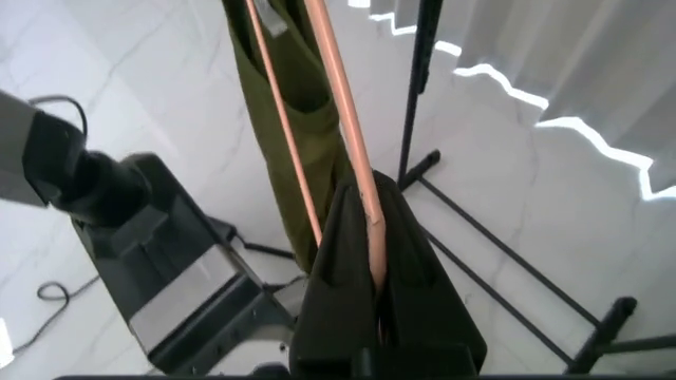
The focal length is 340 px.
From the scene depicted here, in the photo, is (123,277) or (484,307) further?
(484,307)

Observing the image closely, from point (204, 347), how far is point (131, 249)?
0.16 metres

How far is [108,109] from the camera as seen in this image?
1.50 meters

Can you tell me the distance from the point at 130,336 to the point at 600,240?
4.914 ft

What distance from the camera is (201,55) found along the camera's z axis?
1.60 metres

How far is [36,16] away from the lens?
6.199ft

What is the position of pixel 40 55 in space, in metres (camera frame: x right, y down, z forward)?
(-1.511, -0.693, 1.721)

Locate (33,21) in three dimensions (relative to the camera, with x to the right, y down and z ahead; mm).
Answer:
(-1678, -938, 1865)

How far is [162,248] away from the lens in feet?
1.45

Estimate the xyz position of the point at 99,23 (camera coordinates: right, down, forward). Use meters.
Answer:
(-1.257, -0.890, 1.792)

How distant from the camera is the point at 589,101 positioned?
1200mm

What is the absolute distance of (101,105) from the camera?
151.2 cm

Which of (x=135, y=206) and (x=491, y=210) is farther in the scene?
(x=491, y=210)

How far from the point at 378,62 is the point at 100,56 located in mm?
1366

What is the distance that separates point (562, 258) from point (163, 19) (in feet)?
6.80

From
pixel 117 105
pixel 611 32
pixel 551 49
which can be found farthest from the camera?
pixel 117 105

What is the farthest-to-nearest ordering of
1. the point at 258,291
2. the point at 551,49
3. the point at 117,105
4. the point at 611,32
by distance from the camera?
the point at 117,105 → the point at 551,49 → the point at 611,32 → the point at 258,291

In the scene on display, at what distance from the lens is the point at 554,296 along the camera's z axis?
1012 mm

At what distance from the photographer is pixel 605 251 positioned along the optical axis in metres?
1.07

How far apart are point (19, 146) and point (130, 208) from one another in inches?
5.95

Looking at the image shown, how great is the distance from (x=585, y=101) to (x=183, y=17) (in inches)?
73.40

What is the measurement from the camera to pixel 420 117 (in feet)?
4.55

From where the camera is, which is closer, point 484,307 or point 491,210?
point 484,307
